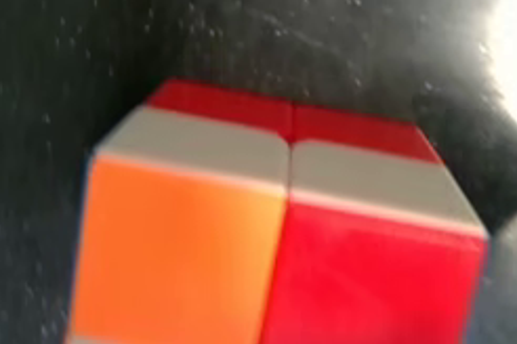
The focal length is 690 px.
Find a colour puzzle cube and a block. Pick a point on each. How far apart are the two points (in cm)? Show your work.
Colour puzzle cube: at (282, 233), depth ≈ 8.5 cm
Block: at (185, 187), depth ≈ 8.5 cm
Offset across the image ≈ 1.3 cm
Depth offset = 8.5 - 8.5 = 0.0 cm
Straight-line distance = sqrt(offset across the image^2 + depth offset^2) = sqrt(1.3^2 + 0.0^2) = 1.3 cm
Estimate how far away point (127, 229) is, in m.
0.086
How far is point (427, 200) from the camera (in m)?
0.091
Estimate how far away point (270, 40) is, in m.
0.133
